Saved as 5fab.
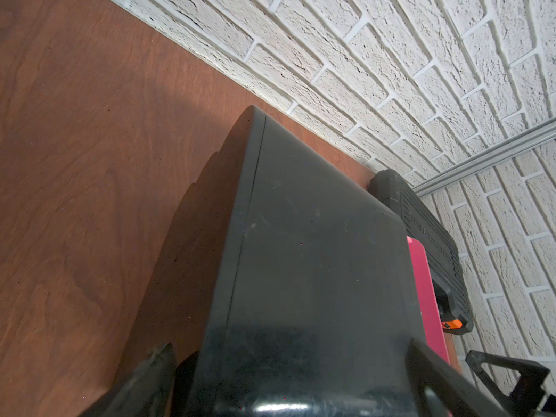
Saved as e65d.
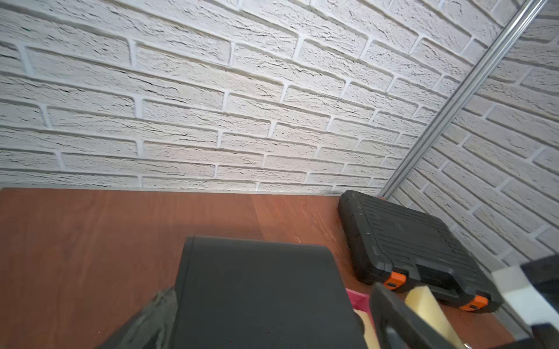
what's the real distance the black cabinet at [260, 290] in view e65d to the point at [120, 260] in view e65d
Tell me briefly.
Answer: Roughly 0.313 metres in a straight line.
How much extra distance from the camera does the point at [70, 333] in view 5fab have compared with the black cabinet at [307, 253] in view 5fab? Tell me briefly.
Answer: About 0.069 metres.
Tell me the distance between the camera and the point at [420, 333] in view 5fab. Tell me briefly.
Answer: Around 0.178 metres.
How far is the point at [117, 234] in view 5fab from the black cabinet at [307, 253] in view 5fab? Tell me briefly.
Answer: It comes to 0.213 metres.
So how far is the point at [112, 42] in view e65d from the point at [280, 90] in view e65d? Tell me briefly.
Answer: Close to 0.324 metres.
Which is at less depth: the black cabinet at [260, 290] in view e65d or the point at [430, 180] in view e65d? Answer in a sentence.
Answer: It looks like the black cabinet at [260, 290] in view e65d is nearer.
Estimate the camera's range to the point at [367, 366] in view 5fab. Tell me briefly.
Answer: About 0.129 metres.
